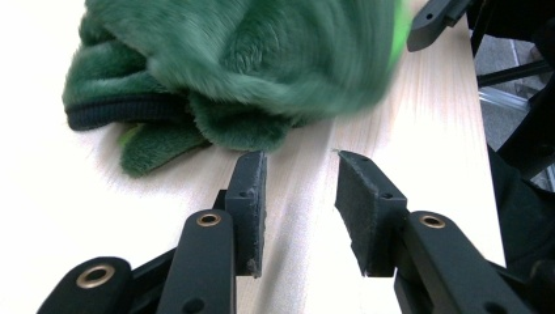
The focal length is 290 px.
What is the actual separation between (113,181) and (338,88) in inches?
4.79

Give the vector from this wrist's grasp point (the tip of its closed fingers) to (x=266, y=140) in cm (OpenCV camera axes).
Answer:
(-1.6, -1.6, 4.2)

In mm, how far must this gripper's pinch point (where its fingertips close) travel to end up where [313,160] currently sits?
56

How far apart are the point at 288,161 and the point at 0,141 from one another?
5.91 inches

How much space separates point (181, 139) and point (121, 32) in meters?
0.054

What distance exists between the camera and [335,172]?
0.167 meters

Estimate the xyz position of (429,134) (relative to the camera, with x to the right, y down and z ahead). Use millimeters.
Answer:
(104, -16, 194)

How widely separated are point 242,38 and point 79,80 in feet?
0.252

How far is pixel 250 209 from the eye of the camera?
0.075 m

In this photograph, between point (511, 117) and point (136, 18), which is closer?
point (136, 18)

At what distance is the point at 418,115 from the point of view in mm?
201

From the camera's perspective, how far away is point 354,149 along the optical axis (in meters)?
0.176

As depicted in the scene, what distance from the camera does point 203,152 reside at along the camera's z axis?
15.9 cm

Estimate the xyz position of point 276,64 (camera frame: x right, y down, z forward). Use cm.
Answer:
(0.0, -4.3, 13.2)

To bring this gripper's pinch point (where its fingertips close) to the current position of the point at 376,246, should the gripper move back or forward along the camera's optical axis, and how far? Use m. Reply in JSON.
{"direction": "back", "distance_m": 0.036}

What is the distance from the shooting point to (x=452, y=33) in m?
0.263

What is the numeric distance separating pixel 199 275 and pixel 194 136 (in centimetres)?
10.6

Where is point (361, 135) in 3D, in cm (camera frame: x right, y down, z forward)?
(5.4, -1.4, 18.3)

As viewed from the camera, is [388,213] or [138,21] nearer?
[388,213]

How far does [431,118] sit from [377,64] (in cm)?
9.3

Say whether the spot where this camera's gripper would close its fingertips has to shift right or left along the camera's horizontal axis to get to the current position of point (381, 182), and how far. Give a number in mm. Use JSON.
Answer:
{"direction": "right", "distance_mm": 20}

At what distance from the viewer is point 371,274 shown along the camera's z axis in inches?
3.17

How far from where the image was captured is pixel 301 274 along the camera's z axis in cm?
13.5

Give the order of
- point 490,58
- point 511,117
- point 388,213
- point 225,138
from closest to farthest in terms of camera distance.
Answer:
point 388,213 → point 225,138 → point 511,117 → point 490,58

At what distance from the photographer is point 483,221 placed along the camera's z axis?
0.165 meters

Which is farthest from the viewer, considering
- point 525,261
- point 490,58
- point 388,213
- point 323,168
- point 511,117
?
point 490,58
